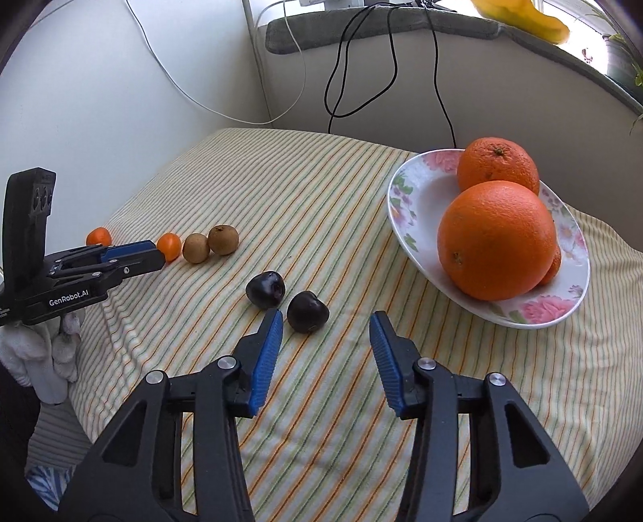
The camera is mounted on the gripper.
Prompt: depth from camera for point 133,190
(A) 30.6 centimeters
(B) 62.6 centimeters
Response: (A) 30.6 centimeters

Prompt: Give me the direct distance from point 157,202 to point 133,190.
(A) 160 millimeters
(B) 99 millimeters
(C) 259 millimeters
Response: (B) 99 millimeters

